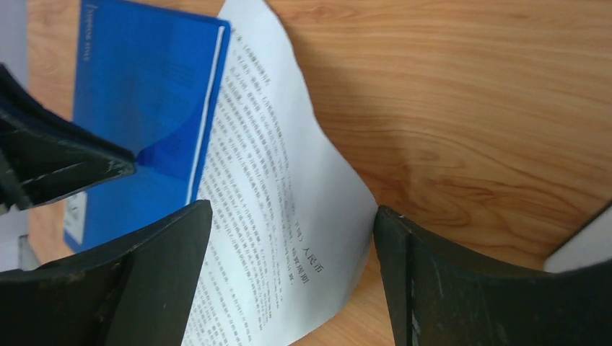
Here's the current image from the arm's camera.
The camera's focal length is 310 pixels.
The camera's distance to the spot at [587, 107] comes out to 10.3 centimetres.
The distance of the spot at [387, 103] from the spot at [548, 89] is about 6.0 centimetres.
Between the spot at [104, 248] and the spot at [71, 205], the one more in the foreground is the spot at [104, 248].
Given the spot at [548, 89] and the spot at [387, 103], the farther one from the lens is the spot at [387, 103].
